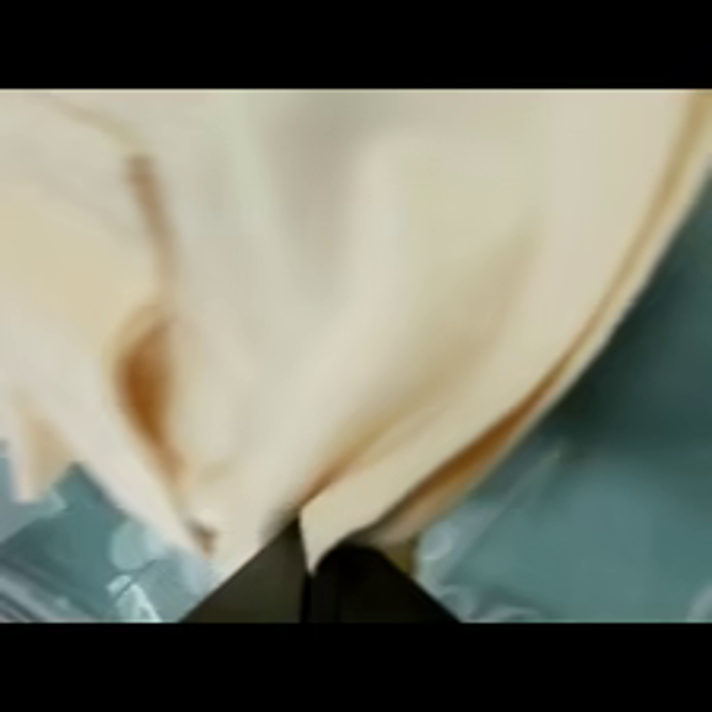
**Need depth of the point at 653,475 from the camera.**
136 millimetres

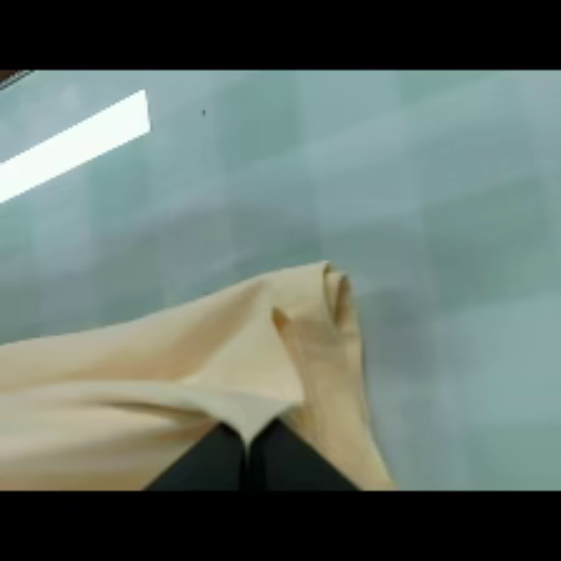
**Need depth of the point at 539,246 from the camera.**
184 millimetres

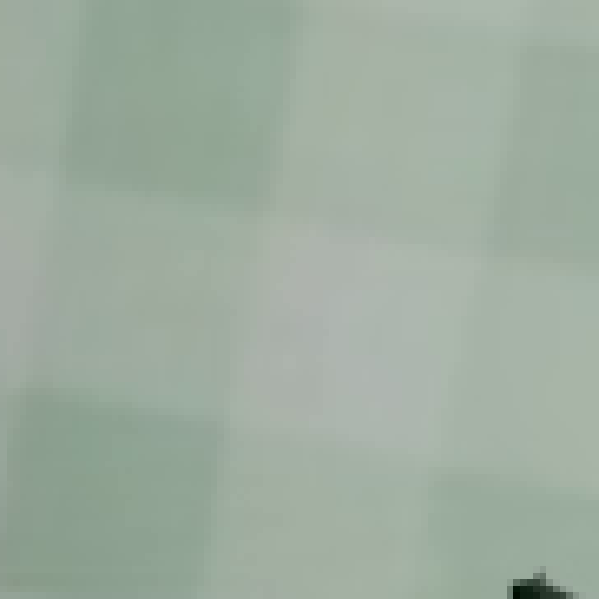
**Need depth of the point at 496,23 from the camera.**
273 millimetres

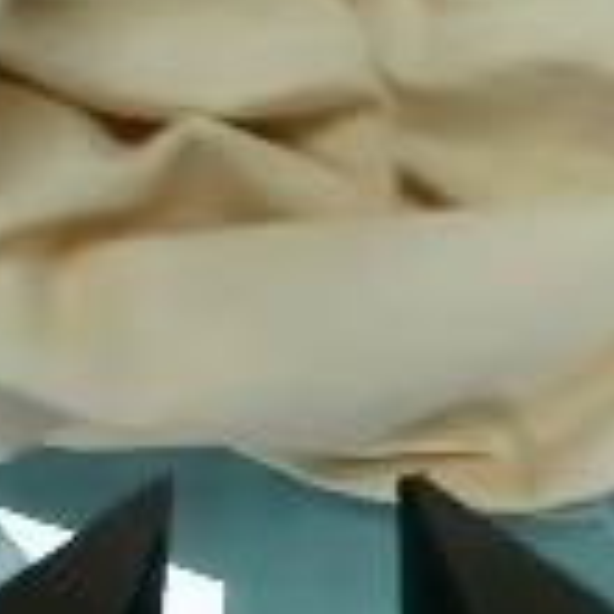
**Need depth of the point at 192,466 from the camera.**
351 millimetres

